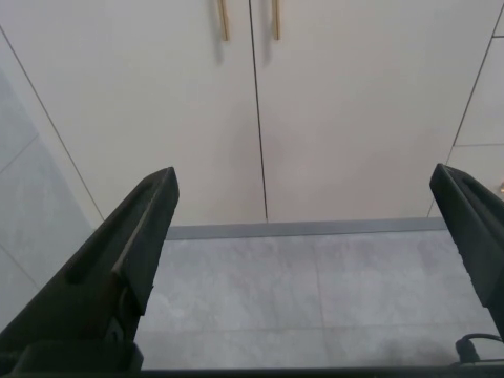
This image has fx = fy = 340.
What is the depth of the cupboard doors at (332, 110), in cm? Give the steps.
Physical size ≈ 39.1 cm
Opposite edges: (260, 110), (463, 110)
Apparent size = 463 − 260 = 203 px
Distance from the camera = focal length × physical size ÷ apparent size = 340 × 39.1 ÷ 203 = 65.5 cm
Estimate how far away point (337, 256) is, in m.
0.940
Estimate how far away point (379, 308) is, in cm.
84.3
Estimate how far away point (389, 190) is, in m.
0.802
